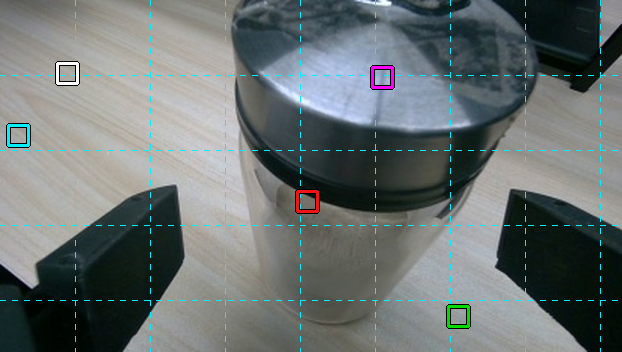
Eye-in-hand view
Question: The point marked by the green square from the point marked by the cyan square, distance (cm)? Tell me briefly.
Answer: Just about 23.9 centimeters.

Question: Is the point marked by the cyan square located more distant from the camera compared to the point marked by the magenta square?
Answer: Yes

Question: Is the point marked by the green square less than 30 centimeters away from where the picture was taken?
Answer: Yes

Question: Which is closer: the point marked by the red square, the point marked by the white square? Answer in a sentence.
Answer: The point marked by the red square is closer.

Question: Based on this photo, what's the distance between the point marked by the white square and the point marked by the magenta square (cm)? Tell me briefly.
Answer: About 23.8 centimeters apart.

